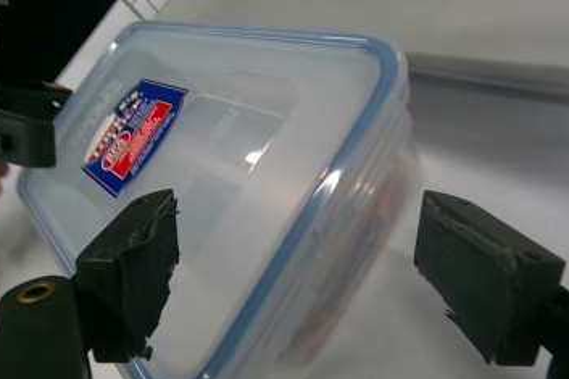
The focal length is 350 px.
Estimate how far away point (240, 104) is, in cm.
12.3
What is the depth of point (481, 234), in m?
0.071
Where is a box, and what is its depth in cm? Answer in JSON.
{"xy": [249, 116], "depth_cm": 11.8}
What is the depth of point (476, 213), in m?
0.079
